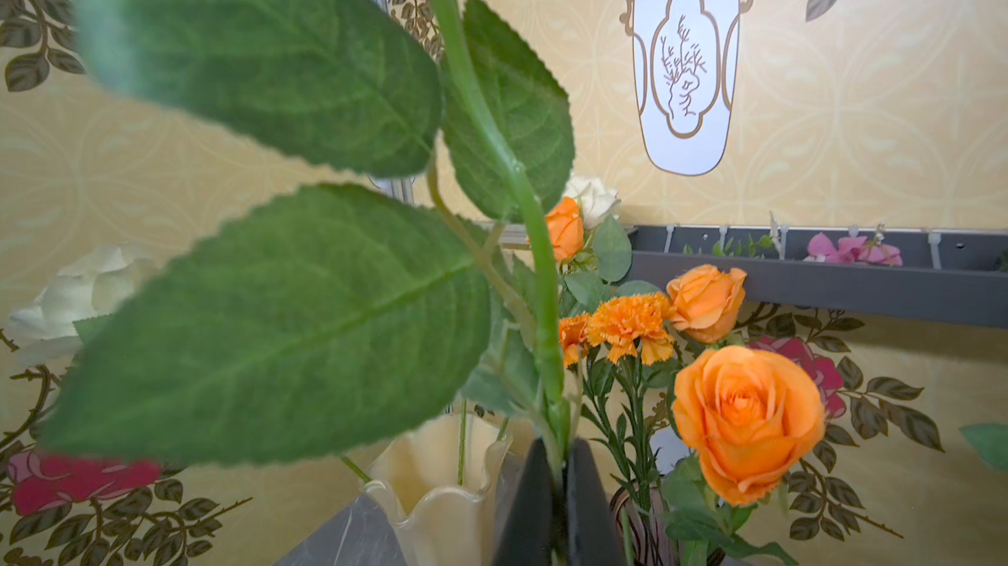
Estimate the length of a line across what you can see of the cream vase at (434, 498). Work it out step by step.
True span: about 12.8 cm
Endpoints: (364, 488), (495, 507)
Span in pixels = sqrt((495 - 364)^2 + (507 - 488)^2) = 132 px
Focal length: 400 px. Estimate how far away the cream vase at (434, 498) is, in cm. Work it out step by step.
Distance = focal length * true span / span in pixels = 400 * 12.8 / 132 = 38.8 cm
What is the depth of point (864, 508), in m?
0.468
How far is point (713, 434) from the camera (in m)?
0.193
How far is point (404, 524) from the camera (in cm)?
34.9
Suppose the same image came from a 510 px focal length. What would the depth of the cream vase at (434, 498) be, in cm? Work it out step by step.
Distance = focal length * true span / span in pixels = 510 * 12.8 / 132 = 49.5 cm
